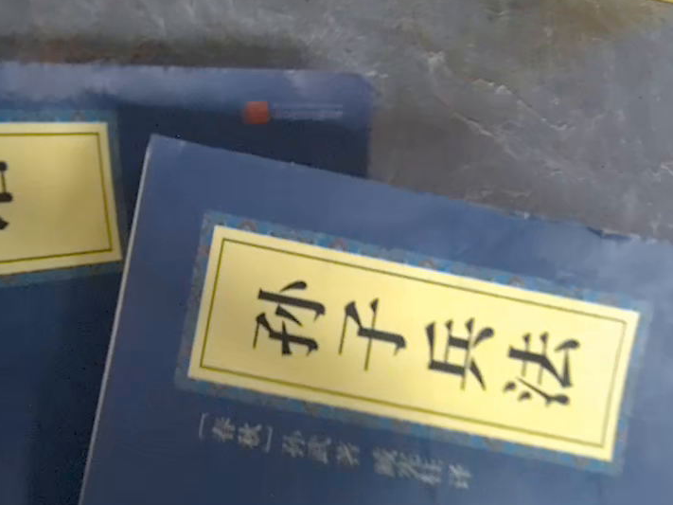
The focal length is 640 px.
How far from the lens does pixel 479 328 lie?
12.6 cm

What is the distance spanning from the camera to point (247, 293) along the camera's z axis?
11.6cm

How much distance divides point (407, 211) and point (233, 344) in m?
0.040

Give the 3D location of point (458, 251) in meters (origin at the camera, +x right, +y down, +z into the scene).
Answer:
(0.022, 0.000, 0.125)

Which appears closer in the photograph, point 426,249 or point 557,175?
point 426,249

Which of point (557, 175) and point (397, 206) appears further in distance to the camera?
point (557, 175)

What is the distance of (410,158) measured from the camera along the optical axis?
239mm

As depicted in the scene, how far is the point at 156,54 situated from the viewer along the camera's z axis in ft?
0.565

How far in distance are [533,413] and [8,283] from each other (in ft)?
0.343

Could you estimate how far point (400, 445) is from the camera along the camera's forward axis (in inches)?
4.81

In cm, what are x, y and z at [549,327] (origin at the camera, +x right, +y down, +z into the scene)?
(4.0, 1.4, 13.0)

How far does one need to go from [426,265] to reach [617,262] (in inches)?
1.51

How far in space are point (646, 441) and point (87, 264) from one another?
11.7cm

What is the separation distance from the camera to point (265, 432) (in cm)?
11.6

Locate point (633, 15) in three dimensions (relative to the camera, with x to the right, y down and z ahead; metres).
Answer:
(0.164, -0.125, 0.394)

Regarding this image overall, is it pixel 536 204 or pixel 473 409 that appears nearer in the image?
pixel 473 409

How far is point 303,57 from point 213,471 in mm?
137

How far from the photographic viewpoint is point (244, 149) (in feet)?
0.522

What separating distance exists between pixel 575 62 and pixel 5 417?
1.011 feet

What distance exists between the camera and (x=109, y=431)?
4.27 inches

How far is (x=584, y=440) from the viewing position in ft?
0.431
